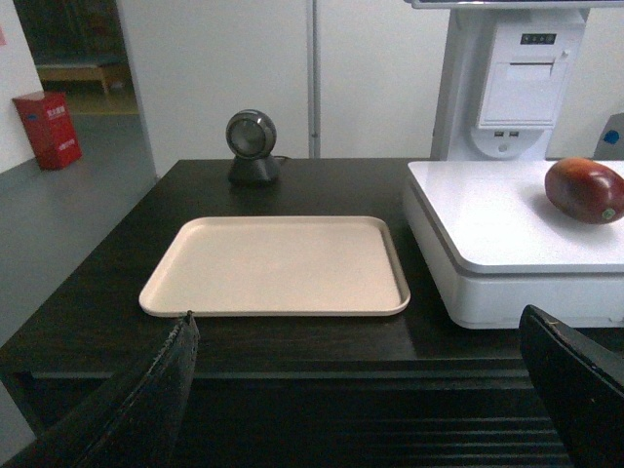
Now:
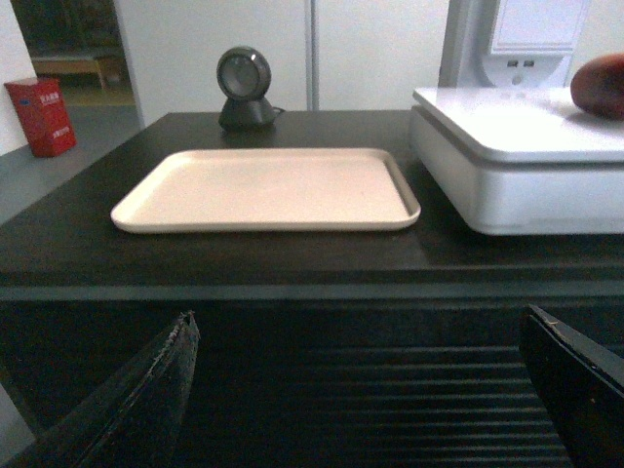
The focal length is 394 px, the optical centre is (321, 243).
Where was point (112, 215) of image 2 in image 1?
[140, 299]
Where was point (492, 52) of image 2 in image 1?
[480, 126]
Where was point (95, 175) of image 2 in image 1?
[118, 243]
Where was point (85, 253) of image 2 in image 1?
[119, 338]
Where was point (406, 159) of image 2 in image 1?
[400, 222]
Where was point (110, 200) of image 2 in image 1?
[133, 274]
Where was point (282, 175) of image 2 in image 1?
[287, 244]
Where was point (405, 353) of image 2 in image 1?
[395, 424]
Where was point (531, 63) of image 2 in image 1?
[516, 134]
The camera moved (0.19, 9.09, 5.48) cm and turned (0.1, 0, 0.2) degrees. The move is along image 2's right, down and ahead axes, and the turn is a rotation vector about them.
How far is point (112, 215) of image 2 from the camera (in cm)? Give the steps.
Same point in image 1: (140, 299)
Lens distortion: small
Without the rotation = (140, 299) rotated by (-0.1, 0, -0.2) degrees = (140, 300)
Disparity in y = 300 - 215 = 85 px
Pixels from centre = 300 - 243 = 57 px
Depth = (focal length * move down - pixels from centre * move ahead) / disparity = (394 * 9.09 - 57 * 5.48) / 85 = (3581.46 - 312.36) / 85 = 3269.1 / 85 = 38.5 cm
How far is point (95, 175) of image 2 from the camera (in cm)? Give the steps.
Same point in image 1: (118, 243)
Lens distortion: small
Without the rotation = (118, 243) rotated by (-0.1, 0, -0.2) degrees = (118, 244)
Disparity in y = 244 - 175 = 69 px
Pixels from centre = 244 - 243 = 1 px
Depth = (focal length * move down - pixels from centre * move ahead) / disparity = (394 * 9.09 - 1 * 5.48) / 69 = (3581.46 - 5.48) / 69 = 3575.98 / 69 = 51.8 cm
